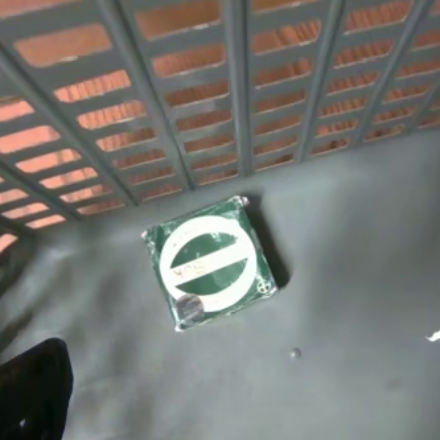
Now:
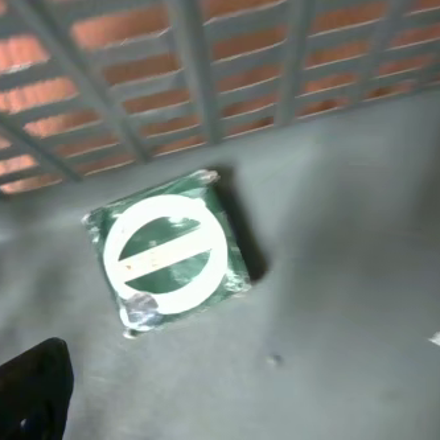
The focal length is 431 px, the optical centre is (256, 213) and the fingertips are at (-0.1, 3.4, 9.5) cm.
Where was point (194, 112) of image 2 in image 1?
[234, 150]
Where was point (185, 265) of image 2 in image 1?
[224, 272]
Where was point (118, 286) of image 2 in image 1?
[170, 288]
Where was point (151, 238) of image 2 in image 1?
[196, 250]
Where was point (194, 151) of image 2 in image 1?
[230, 181]
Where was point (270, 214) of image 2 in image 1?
[291, 232]
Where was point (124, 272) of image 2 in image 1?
[175, 278]
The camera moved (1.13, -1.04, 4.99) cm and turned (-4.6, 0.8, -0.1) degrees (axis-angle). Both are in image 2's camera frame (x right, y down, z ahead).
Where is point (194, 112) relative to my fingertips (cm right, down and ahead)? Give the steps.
In image 1: (234, 150)
Lens distortion: small
Corrected for the turn = (234, 150) rotated by (4.6, -0.8, 0.1) degrees = (228, 114)
Disparity in x = 228 − 194 = 34 px
Pixels from centre = 228 − 256 = -28 px
Depth = (focal length × move right − pixels from centre × move ahead) / disparity = (431 × 1.13 − (-28) × 4.99) / 34 = (487.03 − (-139.72)) / 34 = 626.75 / 34 = 18.4 cm
Right of the camera = (x − centre x) × depth / focal length = (194 − 256) × 18.4 / 431 = -2.6 cm
Down from the camera = (y − centre y) × depth / focal length = (112 − 213) × 18.4 / 431 = -4.3 cm
Offset = (right, down, depth) − fingertips = (-2.6, -4.3, 18.4) − (-0.1, 3.4, 9.5) = (-2.5, -7.7, 8.9) cm
Is that point where the fingertips would close? no
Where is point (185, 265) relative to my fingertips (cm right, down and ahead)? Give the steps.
In image 1: (224, 272)
Lens distortion: small
Corrected for the turn = (224, 272) rotated by (4.6, -0.8, 0.1) degrees = (218, 237)
Disparity in x = 218 − 185 = 33 px
Pixels from centre = 218 − 256 = -38 px
Depth = (focal length × move right − pixels from centre × move ahead) / disparity = (431 × 1.13 − (-38) × 4.99) / 33 = (487.03 − (-189.62)) / 33 = 676.65 / 33 = 20.5 cm
Right of the camera = (x − centre x) × depth / focal length = (185 − 256) × 20.5 / 431 = -3.4 cm
Down from the camera = (y − centre y) × depth / focal length = (265 − 213) × 20.5 / 431 = 2.5 cm
Offset = (right, down, depth) − fingertips = (-3.4, 2.5, 20.5) − (-0.1, 3.4, 9.5) = (-3.3, -0.9, 11.0) cm
Is that point where the fingertips would close? no
